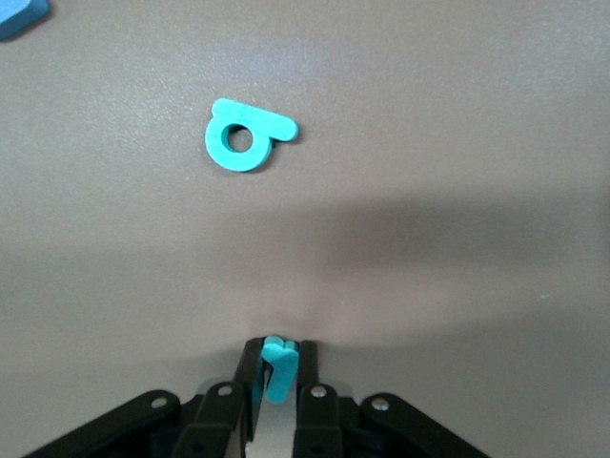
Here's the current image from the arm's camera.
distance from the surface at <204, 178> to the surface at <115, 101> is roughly 47 millimeters
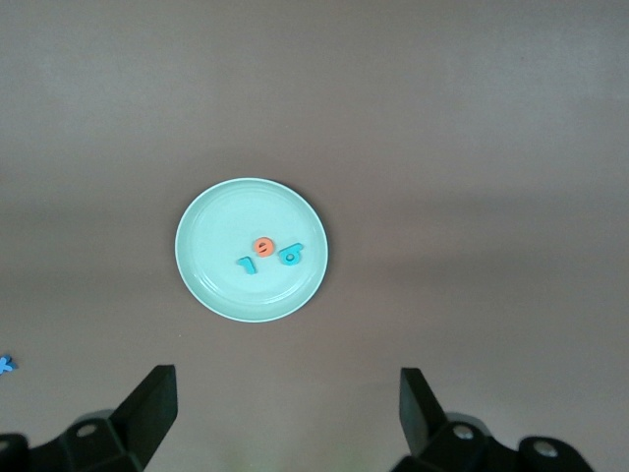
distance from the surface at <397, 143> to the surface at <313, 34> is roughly 166 millimeters
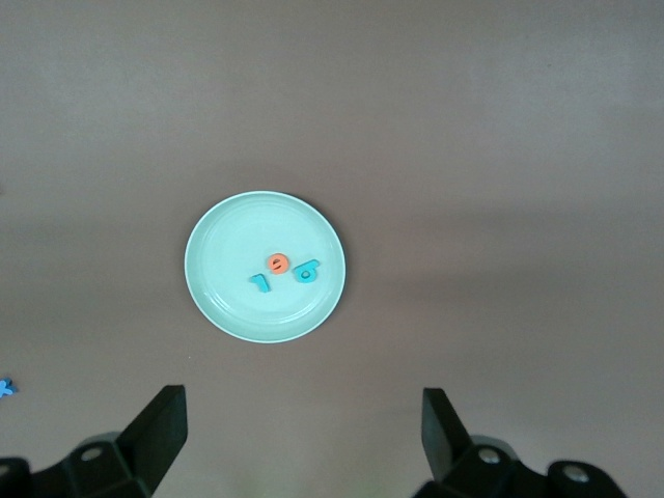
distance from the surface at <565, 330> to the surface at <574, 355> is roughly 44 millimeters
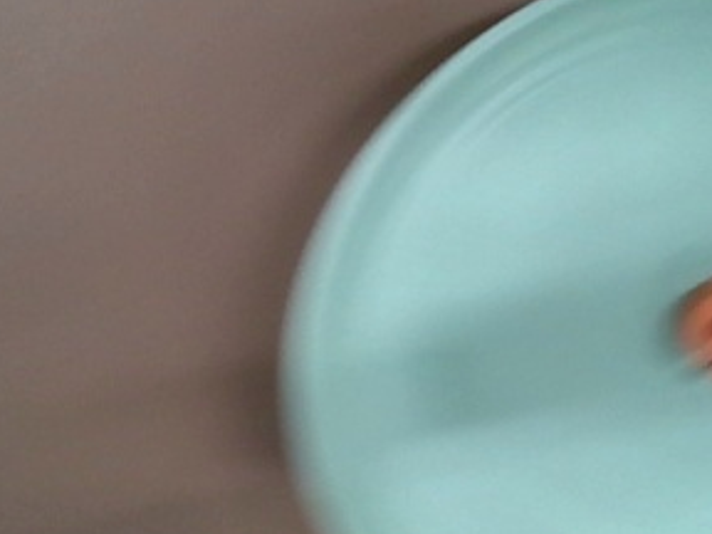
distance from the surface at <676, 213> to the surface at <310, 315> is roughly 95 millimeters
